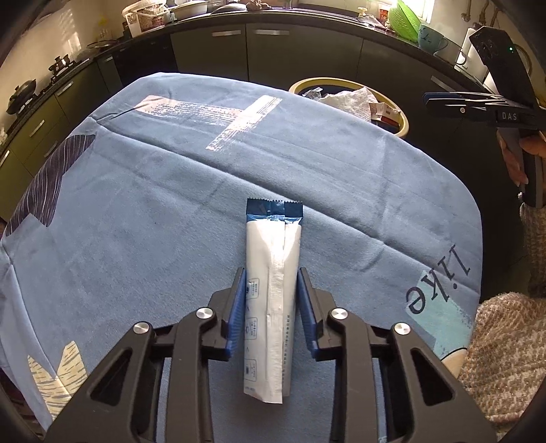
[request] Tell me how far into the scene the long white wrapper at (273,272) sits, measured from the camera.
A) 54 mm
B) 112 mm
C) 26 mm
D) 230 mm
[reply] B
[request] So how far away from us is the point at (322,275) in this picture?
A) 131 mm
B) 83 mm
[reply] A
[request] For this image, determine the depth of the blue-clothed bench at (137,221).
A) 31 mm
B) 68 mm
C) 149 mm
[reply] C
[request] Need depth of the point at (290,265) from the camera.
A) 116 mm
B) 54 mm
[reply] A
[request] distance from camera to the point at (347,104)?
A) 314 mm
B) 163 mm
[reply] A
